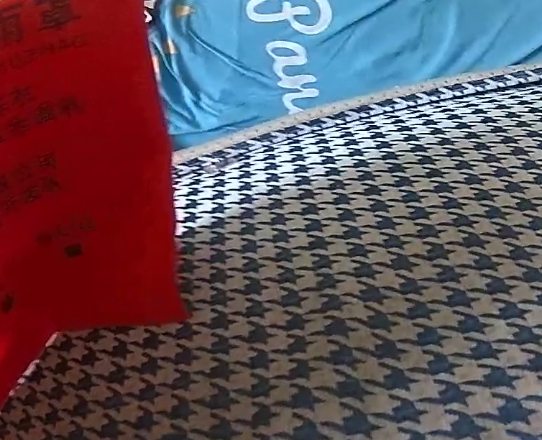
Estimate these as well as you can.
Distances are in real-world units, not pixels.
Operator: Say how far point (x=369, y=330) is from point (x=322, y=260).
Robot: roughly 7.7 centimeters
Operator: From this vantage point, how far off is point (x=298, y=75)?
Robot: 54.1 centimeters from the camera.
Operator: Would you say point (x=228, y=131) or point (x=364, y=385) is farther from the camera?
Robot: Farther: point (x=228, y=131)
Operator: What's the camera depth reading for point (x=322, y=260)?
Robot: That's 35.9 centimeters.
Operator: Find the depth of point (x=361, y=438).
Robot: Looks like 23.5 centimeters.
Operator: Is point (x=369, y=330) more than 50 centimeters from where the picture was taken? Return a boolean.
Robot: False
Operator: I'd like the distance from the camera to point (x=136, y=415).
Robot: About 29.7 centimeters.
